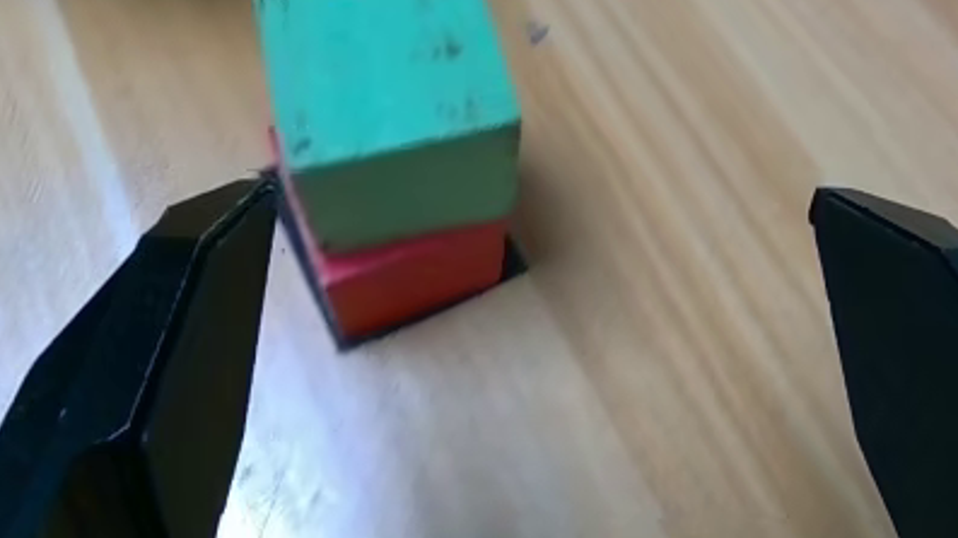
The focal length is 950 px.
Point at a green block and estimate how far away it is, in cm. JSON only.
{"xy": [384, 61], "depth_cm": 17.3}
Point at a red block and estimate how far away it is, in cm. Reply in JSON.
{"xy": [377, 290], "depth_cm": 20.8}
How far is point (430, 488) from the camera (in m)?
0.211
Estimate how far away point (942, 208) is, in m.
0.238
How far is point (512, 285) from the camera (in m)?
0.234
